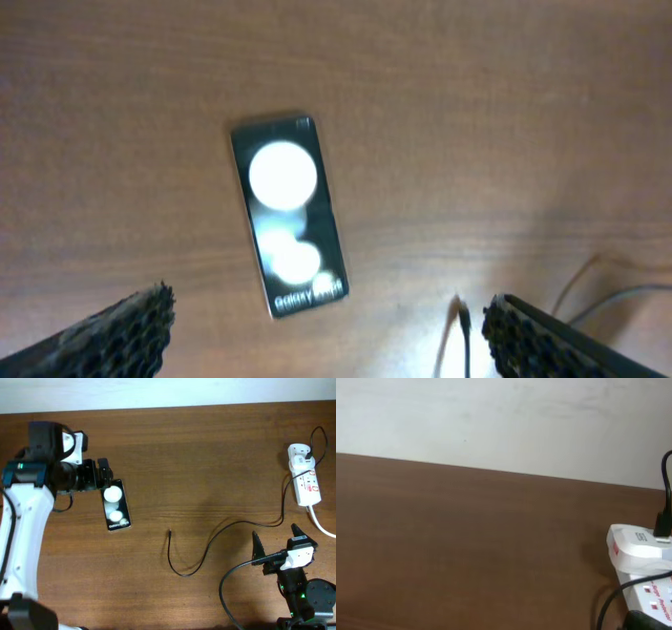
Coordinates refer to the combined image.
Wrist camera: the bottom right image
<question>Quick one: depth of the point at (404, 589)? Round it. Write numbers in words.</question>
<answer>thirteen inches</answer>
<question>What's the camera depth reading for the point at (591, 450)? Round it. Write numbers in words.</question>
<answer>twenty-four inches</answer>
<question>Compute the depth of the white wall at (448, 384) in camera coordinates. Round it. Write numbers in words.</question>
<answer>twenty-two inches</answer>
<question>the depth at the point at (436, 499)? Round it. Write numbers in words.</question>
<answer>twenty inches</answer>
